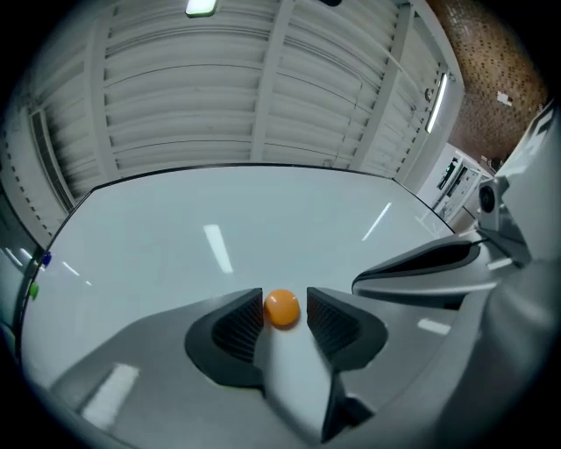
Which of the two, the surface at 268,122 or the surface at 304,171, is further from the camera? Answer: surface at 268,122
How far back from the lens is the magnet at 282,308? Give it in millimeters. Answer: 77
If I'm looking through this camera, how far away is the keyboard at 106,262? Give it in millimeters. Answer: Not in frame
